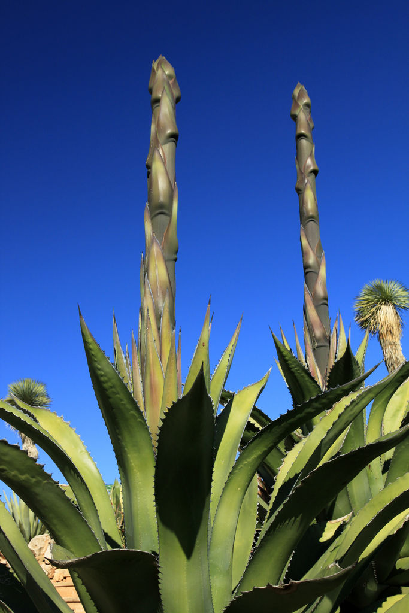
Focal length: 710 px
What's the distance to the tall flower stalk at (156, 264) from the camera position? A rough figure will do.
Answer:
Close to 3.3 m.
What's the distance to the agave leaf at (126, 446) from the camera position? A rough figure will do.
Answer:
Close to 3.0 m.
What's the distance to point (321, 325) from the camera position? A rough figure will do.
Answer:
Close to 4.5 m.
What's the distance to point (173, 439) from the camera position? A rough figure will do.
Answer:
Close to 2.7 m.
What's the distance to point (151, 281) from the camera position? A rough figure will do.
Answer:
Close to 3.3 m.
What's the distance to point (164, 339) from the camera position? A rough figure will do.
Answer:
Close to 3.3 m.
